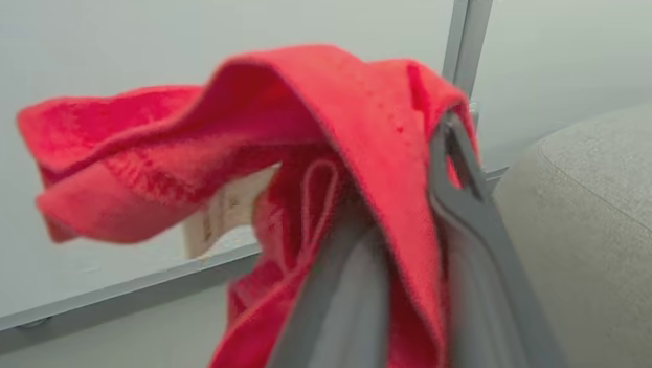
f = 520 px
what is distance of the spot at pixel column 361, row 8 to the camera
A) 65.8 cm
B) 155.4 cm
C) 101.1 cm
A)

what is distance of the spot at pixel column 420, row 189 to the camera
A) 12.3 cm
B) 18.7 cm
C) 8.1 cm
C)

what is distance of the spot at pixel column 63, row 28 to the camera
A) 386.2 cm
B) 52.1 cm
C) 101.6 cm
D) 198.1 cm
B)

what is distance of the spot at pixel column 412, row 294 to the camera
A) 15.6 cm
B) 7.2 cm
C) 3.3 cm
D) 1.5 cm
B)

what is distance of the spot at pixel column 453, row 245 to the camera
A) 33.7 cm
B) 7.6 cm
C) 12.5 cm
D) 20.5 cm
B)

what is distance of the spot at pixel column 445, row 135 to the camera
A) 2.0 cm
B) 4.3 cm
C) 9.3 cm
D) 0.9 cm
C)

